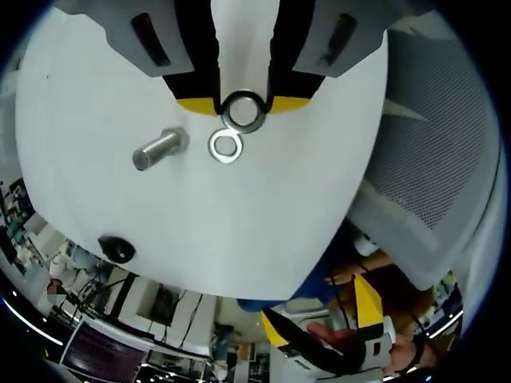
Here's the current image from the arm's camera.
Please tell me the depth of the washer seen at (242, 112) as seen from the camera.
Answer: about 152 millimetres
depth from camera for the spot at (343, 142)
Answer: about 162 millimetres
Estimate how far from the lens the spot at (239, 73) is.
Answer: about 133 millimetres
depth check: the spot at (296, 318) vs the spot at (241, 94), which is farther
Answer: the spot at (296, 318)
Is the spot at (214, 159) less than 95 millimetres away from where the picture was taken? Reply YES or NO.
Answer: NO
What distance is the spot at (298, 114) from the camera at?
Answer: about 151 millimetres
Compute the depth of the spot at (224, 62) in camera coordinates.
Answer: about 127 millimetres
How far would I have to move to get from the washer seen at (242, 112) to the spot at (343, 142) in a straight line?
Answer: about 114 millimetres
